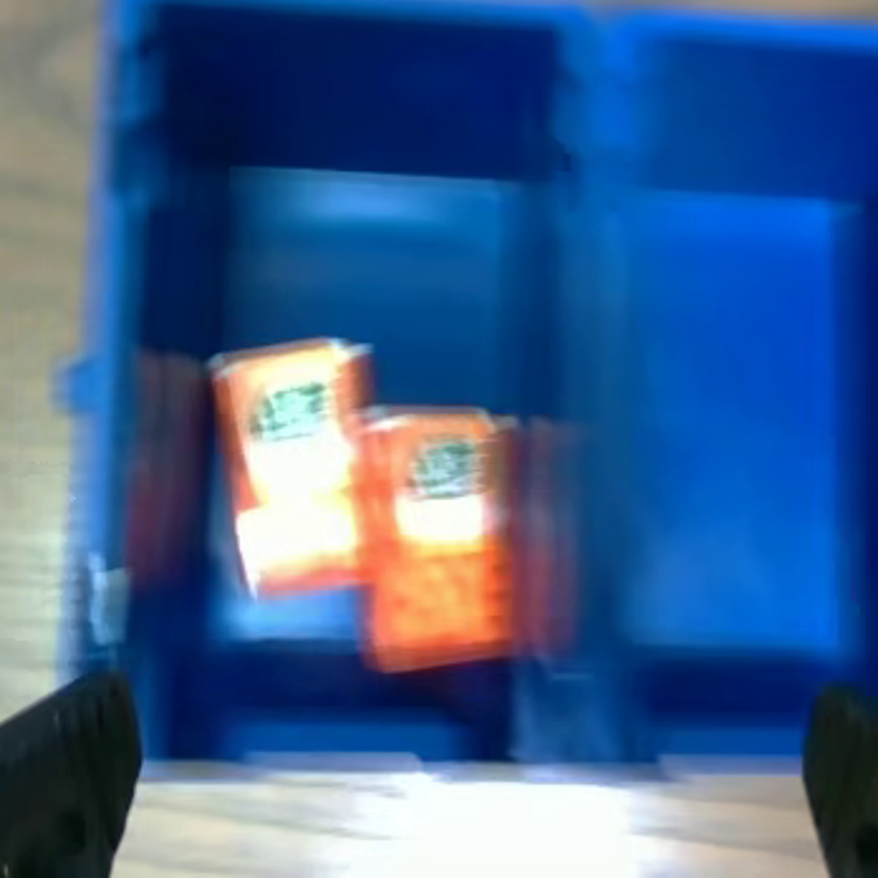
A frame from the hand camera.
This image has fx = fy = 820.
The lateral move that lines the hand up with the orange box at (288, 387) is 2 inches left.
The side-to-side move that centers the gripper on the blue three-bin tray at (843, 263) is 4 inches right.
For the fingertips to be even with the blue three-bin tray, the arm must advance 7 inches.
Along the tool axis, the orange box at (288, 387) sits beyond the tool tip by 5 inches.
To aim directly at the blue three-bin tray, the end effector must shift, in its own camera frame, up.
